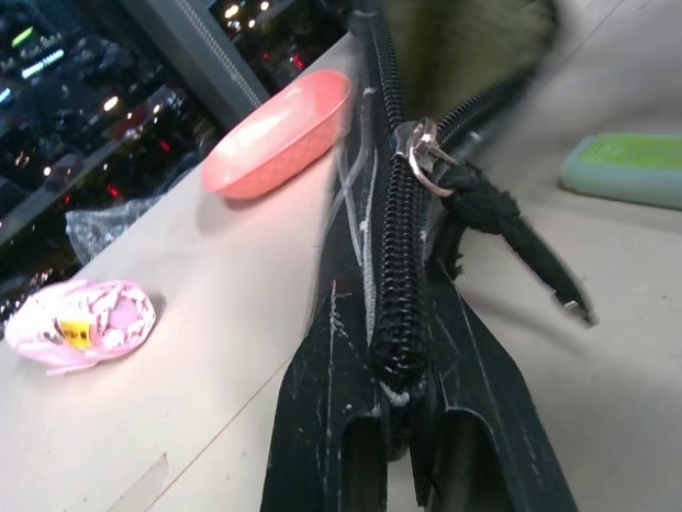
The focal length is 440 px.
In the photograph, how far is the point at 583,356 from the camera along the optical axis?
0.127 meters

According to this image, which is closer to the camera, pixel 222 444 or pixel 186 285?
pixel 222 444

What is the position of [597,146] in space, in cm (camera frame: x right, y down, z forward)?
(10.5, -4.5, 17.5)

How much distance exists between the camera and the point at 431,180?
8.0 cm

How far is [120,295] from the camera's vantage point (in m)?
0.282

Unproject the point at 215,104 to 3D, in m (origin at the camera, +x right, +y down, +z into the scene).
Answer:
(-0.226, -0.273, 0.781)

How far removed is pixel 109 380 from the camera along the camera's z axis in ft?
0.923

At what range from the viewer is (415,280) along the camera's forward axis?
0.218 ft

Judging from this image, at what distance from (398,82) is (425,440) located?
0.257 feet

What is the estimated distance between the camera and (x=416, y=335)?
62 millimetres

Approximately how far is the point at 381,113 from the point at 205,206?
0.367 m

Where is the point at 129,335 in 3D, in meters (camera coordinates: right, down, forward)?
(-0.137, 0.051, 0.279)

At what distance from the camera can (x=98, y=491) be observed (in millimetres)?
212

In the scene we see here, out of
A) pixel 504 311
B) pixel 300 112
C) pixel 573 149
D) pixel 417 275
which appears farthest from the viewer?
pixel 300 112

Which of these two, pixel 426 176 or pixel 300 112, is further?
pixel 300 112

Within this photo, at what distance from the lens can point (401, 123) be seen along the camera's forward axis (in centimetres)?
9.0

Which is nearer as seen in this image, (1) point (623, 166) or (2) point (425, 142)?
(2) point (425, 142)

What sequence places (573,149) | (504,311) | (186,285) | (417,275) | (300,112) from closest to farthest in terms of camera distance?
(417,275) → (504,311) → (573,149) → (186,285) → (300,112)

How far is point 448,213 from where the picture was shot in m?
0.081

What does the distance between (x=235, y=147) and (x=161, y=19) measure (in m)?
0.360

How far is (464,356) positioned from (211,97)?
80.4 centimetres

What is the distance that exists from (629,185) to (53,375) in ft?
1.277

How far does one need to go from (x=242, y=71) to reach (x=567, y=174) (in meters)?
0.629
